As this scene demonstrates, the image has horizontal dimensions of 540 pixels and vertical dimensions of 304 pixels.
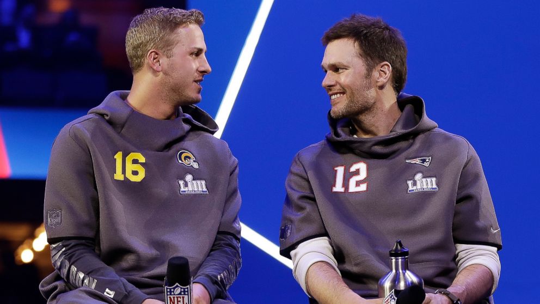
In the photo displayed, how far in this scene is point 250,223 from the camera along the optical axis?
23.6 ft

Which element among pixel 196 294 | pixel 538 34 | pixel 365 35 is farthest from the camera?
pixel 538 34

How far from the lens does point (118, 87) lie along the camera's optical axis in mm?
7332

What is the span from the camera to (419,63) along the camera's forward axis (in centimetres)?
722

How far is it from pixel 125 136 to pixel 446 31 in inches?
90.5

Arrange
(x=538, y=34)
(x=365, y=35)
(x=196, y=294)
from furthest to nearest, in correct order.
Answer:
(x=538, y=34) > (x=365, y=35) > (x=196, y=294)

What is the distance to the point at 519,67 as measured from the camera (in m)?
7.11

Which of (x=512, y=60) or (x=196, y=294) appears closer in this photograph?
(x=196, y=294)

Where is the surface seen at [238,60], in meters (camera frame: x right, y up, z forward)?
(-0.16, 0.46, 7.34)

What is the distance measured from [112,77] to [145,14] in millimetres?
1381

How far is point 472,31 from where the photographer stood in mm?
7187

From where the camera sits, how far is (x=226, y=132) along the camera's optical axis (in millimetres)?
7285

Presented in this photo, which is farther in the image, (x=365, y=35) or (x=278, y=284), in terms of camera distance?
(x=278, y=284)

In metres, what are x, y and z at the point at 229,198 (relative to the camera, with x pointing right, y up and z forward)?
(-0.16, -0.18, 5.77)

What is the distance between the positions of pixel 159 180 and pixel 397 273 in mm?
1504

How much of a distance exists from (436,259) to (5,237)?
2.94 metres

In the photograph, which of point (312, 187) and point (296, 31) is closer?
point (312, 187)

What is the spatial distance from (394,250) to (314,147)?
1.58m

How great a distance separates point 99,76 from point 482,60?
1907mm

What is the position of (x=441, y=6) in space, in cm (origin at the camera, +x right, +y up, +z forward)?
(85, 72, 725)

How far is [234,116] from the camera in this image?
7.30 meters

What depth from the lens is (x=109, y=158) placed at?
17.4ft

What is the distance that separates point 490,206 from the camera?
5320mm
